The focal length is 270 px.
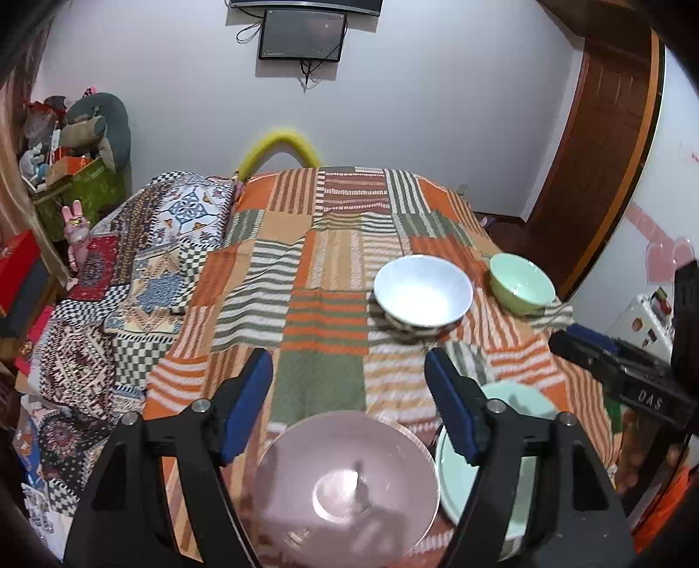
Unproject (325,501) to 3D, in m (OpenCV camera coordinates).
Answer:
(-0.025, 0.214, 0.198)

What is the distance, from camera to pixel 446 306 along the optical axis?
40.2cm

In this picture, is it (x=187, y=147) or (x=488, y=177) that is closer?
(x=187, y=147)

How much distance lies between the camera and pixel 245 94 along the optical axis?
104.7 centimetres

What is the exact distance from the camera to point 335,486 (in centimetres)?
21.1

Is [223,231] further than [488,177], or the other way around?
[488,177]

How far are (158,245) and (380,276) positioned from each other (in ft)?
1.740

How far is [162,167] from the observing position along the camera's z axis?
115.2 cm

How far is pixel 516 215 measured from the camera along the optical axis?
2147 millimetres

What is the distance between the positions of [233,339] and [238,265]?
0.213 metres

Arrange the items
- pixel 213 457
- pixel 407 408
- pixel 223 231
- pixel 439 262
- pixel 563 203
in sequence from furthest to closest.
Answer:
1. pixel 563 203
2. pixel 223 231
3. pixel 439 262
4. pixel 407 408
5. pixel 213 457

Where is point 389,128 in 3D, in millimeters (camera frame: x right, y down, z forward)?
(224, -901, 1381)

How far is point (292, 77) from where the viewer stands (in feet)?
3.447

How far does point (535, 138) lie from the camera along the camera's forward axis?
1.581 metres

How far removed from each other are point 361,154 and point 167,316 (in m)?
1.384

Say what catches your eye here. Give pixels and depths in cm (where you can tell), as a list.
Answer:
- pink plate (350, 484): 21.4 cm
- striped patchwork bedspread (327, 270): 46.4 cm
- mint plate (530, 397): 26.2 cm
- screen (302, 39)
- wooden door (611, 143)
- white bowl (422, 291): 43.1 cm

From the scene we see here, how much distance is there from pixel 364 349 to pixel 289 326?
0.358 feet

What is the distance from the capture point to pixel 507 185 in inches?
73.93
